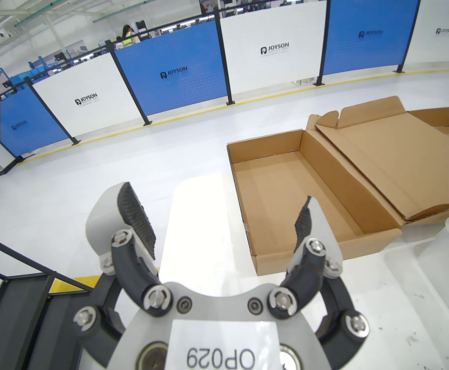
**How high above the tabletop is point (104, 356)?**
Approximately 234 mm.

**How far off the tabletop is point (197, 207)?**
Approximately 0 mm.

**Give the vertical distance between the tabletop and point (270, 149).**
Approximately 24 mm.

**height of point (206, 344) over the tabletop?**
Approximately 238 mm.

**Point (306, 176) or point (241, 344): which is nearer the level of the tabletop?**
Point (306, 176).

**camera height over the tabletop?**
Approximately 303 mm.

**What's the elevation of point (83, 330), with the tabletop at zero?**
Approximately 236 mm.

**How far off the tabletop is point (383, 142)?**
Approximately 48 mm.

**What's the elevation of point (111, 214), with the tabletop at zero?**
Approximately 245 mm.

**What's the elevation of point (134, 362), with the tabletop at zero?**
Approximately 237 mm.

